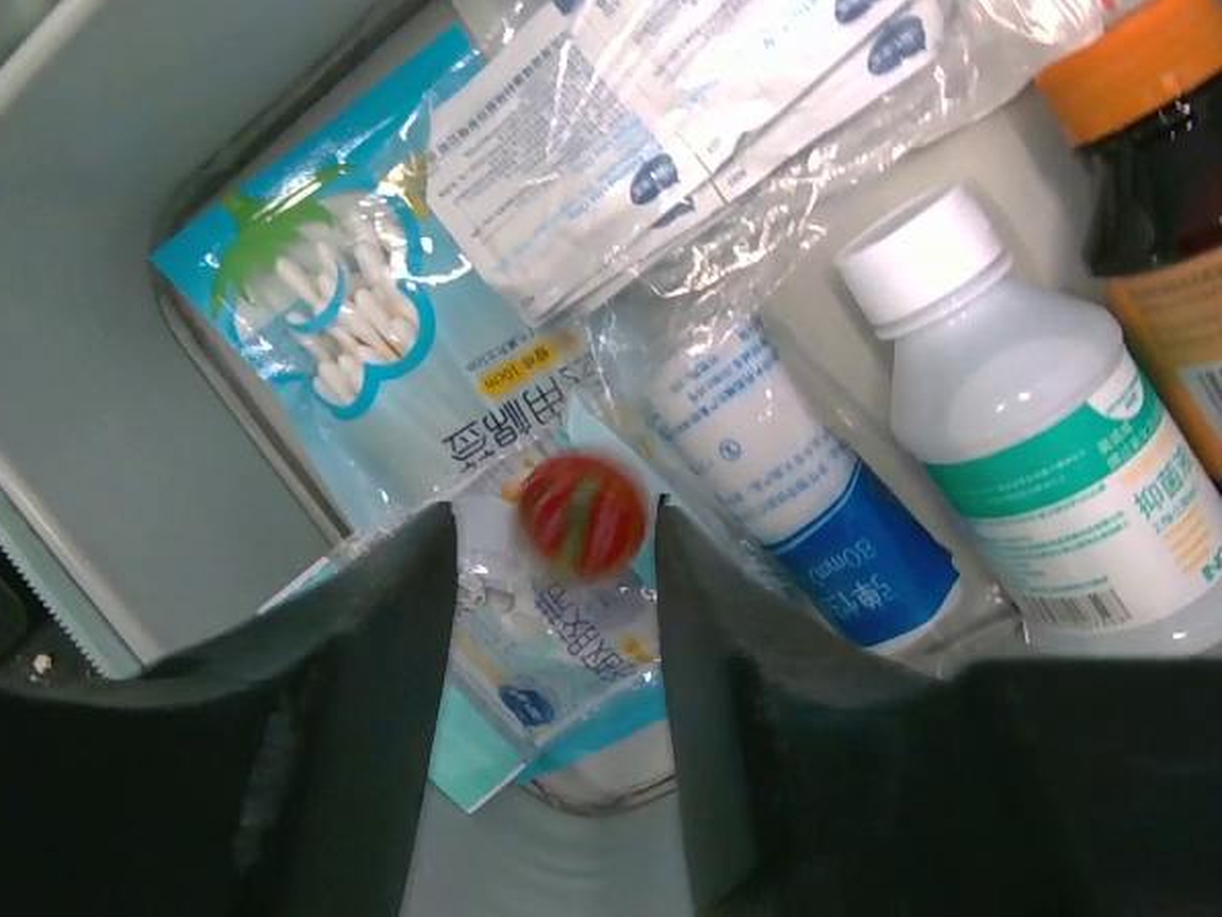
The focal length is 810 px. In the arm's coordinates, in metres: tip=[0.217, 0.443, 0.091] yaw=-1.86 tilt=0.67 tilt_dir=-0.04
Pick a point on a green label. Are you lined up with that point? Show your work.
Green label: pixel (1042, 471)
Spot straight below the gripper: (584, 478)
Gap right in the image ≈ 0.089 m
Gap up in the image ≈ 0.009 m
Image right, in the arm's axes = (cos(yaw), sin(yaw)) = (cos(-1.86), sin(-1.86)) = (-0.285, -0.958)
Image up, in the arm's axes = (-sin(yaw), cos(yaw)) = (0.958, -0.285)
Move = gap right × image right + gap up × image up = 0.089 × (-0.285, -0.958) + 0.009 × (0.958, -0.285) = (-0.017, -0.088) m
Target = tip + move = (0.217, 0.443) + (-0.017, -0.088) = (0.200, 0.355) m
Length of the move = √((-0.017)² + (-0.088)²) = 0.090 m
Lined up (within 0.02 m)? 0.090 ≥ 0.02, so no
